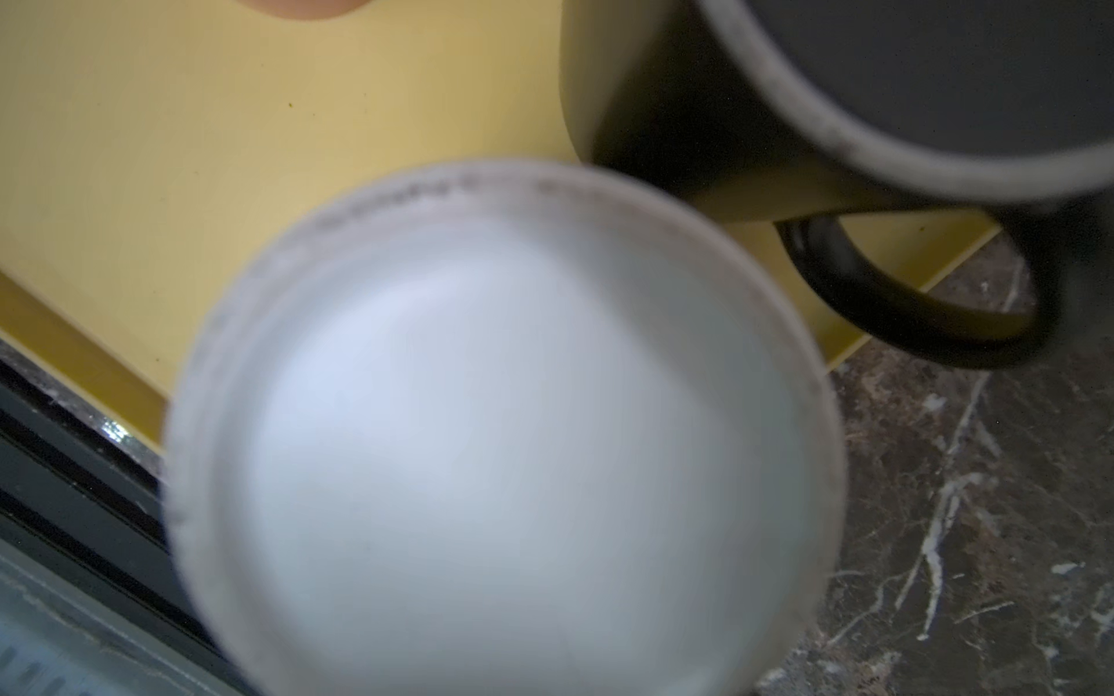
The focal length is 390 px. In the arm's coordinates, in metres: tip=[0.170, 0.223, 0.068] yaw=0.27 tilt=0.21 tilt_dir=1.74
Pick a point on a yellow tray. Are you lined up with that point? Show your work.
Yellow tray: at (191, 119)
Where the gripper would land: (548, 441)
Gap right in the image ≈ -0.108 m
Gap up in the image ≈ 0.105 m
Image right, in the arm's axes = (cos(yaw), sin(yaw)) = (cos(0.27), sin(0.27)) = (0.964, 0.267)
Image up, in the arm's axes = (-sin(yaw), cos(yaw)) = (-0.267, 0.964)
Move = gap right · image right + gap up · image up = -0.108 · (0.964, 0.267) + 0.105 · (-0.267, 0.964) = (-0.132, 0.072) m
Goal = tip + move = (0.170, 0.223) + (-0.132, 0.072) = (0.038, 0.295) m
Distance to move = √((-0.132)² + 0.072²) = 0.150 m
Lined up (within 0.02 m)? 0.150 ≥ 0.02, so no
